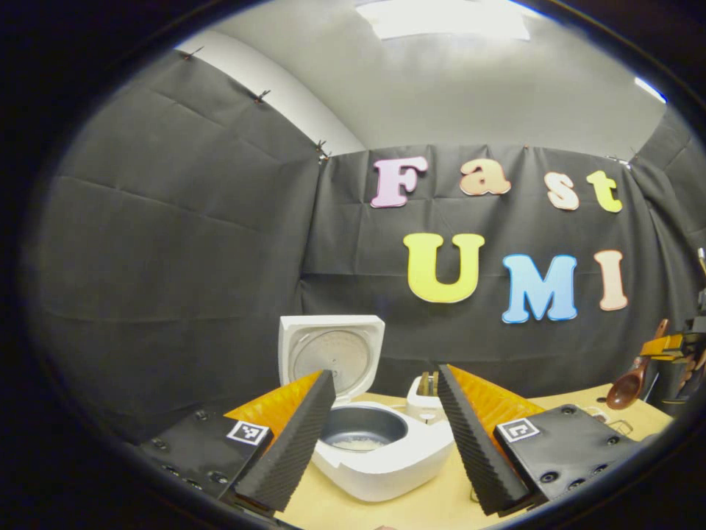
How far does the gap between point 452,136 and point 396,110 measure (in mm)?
798

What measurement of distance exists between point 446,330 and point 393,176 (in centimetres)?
90.5

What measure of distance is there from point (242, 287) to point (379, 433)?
2.532 feet

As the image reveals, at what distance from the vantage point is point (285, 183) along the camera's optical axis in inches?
44.14

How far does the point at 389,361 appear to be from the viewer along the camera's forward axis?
3.048 feet

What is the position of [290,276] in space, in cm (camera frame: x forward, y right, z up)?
(114.6, -31.6, -6.3)

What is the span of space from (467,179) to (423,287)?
2.064 ft

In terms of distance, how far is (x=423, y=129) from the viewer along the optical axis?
94.94 inches

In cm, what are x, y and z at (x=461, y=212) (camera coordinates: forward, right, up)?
(94.4, 47.8, 27.1)

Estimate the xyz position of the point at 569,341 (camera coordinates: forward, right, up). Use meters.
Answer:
(0.580, 0.839, -0.348)

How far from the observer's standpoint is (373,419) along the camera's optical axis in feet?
1.589

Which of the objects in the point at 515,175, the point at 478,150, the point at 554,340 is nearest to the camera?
the point at 554,340

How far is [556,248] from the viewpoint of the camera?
2.316ft

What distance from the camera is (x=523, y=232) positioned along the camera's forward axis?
2.614ft

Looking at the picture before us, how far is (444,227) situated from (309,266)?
704 millimetres

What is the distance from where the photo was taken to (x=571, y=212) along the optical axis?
0.689m

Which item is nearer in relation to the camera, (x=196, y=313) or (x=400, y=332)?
(x=196, y=313)

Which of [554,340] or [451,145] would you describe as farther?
[451,145]

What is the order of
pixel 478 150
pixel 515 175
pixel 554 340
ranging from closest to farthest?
pixel 554 340 → pixel 515 175 → pixel 478 150

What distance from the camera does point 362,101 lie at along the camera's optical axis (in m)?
2.179

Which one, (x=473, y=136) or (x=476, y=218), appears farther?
(x=473, y=136)

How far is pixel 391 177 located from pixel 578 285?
42.71 inches

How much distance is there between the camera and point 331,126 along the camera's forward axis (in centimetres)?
247.2
